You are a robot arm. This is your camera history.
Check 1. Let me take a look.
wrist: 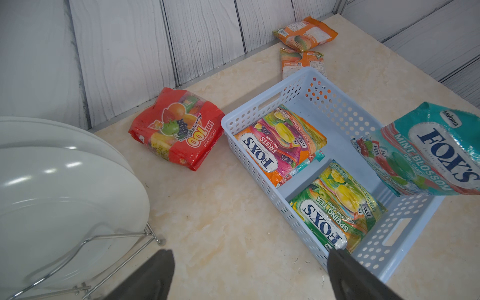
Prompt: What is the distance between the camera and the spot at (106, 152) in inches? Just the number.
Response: 8.2

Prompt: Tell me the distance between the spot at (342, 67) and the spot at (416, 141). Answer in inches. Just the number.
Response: 15.3

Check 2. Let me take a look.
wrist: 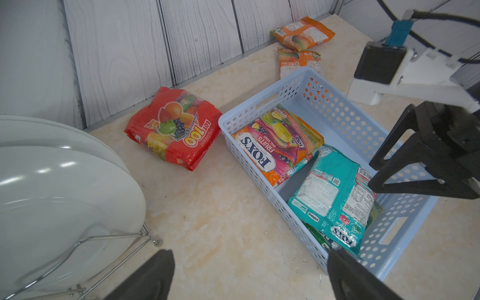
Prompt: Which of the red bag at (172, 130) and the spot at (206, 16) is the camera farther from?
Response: spot at (206, 16)

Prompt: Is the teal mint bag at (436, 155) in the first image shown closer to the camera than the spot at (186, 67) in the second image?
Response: Yes

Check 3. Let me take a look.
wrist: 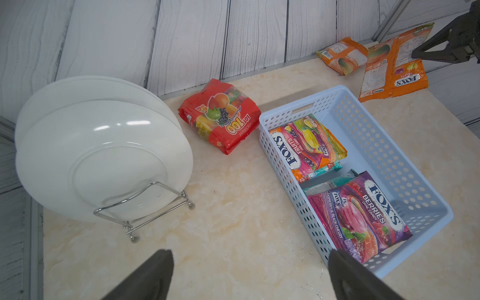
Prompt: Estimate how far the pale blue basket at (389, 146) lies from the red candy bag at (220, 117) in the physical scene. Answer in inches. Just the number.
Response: 14.8

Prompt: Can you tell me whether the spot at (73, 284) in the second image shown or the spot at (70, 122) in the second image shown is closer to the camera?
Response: spot at (73, 284) in the second image shown

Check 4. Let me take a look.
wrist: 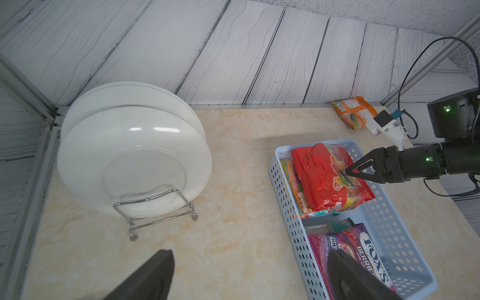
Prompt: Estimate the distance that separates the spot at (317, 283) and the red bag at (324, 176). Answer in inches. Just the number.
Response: 7.1

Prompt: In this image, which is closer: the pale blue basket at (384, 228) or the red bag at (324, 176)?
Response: red bag

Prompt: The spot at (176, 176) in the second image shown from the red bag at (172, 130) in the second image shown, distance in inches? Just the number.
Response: 3.4

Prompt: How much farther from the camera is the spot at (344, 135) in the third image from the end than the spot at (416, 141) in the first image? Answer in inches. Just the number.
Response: 6.7

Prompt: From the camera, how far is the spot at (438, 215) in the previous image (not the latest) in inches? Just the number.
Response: 12.6

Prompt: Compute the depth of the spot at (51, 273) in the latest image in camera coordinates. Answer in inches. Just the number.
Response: 10.8

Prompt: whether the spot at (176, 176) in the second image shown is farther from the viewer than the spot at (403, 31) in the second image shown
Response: Yes

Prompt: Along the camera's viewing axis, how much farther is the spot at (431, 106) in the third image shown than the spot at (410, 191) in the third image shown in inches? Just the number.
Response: 7.2

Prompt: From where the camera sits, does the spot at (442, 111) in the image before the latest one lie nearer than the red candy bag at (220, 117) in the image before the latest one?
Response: No

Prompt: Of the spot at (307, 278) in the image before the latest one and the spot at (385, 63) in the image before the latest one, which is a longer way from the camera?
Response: spot at (385, 63) in the image before the latest one

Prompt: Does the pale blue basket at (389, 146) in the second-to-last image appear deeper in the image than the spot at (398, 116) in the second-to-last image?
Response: No

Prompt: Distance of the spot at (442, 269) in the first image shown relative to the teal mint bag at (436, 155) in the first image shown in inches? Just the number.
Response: 9.8

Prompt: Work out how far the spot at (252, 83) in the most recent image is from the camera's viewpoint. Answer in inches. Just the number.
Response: 19.7

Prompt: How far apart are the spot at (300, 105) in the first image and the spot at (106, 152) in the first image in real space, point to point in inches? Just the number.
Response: 15.7

